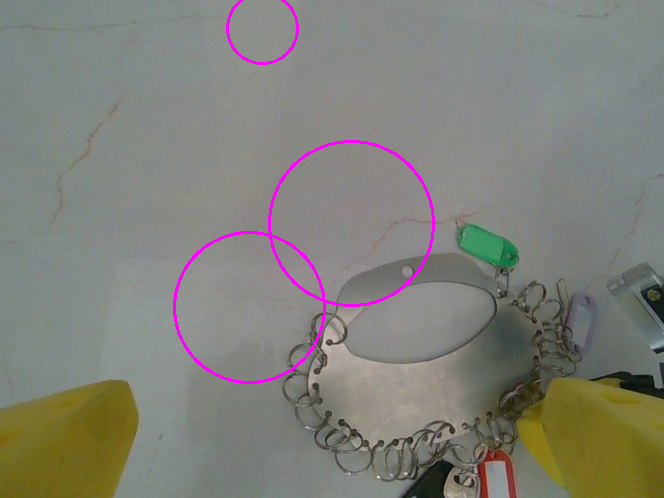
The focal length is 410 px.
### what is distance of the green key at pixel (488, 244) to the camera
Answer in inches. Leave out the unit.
12

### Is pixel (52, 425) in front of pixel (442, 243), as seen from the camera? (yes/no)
Yes.

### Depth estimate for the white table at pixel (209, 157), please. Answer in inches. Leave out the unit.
11

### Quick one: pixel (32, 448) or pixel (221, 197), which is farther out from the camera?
pixel (221, 197)

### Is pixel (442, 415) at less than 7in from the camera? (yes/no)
No.

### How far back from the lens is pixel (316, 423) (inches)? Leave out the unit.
10

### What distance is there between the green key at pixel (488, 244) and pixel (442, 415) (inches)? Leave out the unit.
5

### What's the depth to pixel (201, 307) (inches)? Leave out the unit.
10

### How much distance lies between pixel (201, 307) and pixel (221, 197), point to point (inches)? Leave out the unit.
3

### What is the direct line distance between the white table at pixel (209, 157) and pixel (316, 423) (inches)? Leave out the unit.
7

